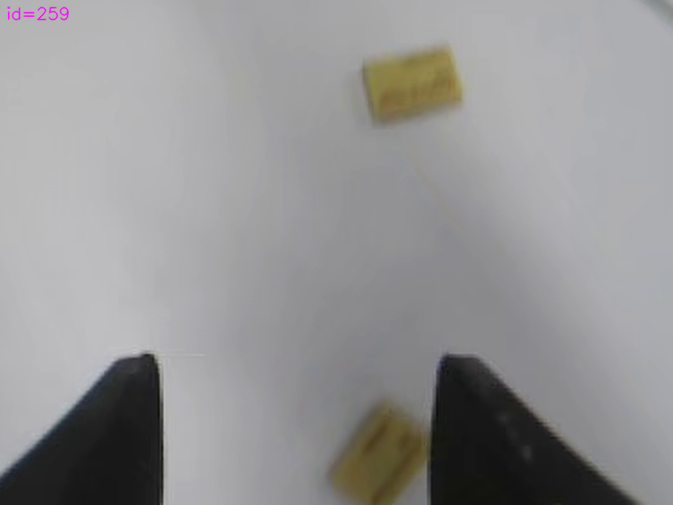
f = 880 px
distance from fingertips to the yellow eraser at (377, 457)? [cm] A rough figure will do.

18cm.

